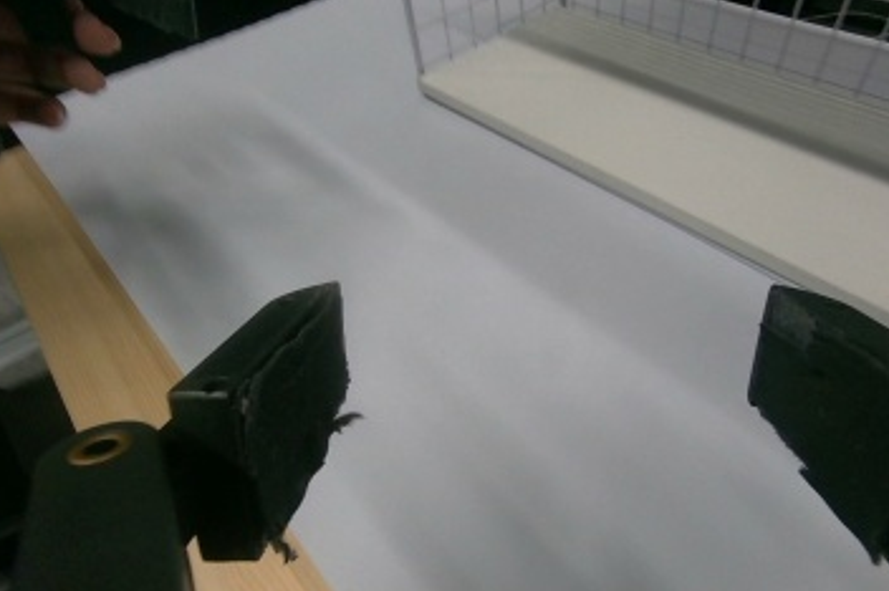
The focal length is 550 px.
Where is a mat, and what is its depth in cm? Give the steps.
Pixel: (465, 319)
Edges: (298, 513), (670, 225)
Span in pixels = sqrt((670 - 298)**2 + (513 - 225)**2) = 470 px
Actual span ~ 22.1 cm
Distance from the camera = focal length * actual span / span in pixels = 550 * 22.1 / 470 = 25.9 cm
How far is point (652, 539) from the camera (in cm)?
19.0
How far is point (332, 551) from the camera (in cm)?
19.5
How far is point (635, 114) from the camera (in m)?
0.338
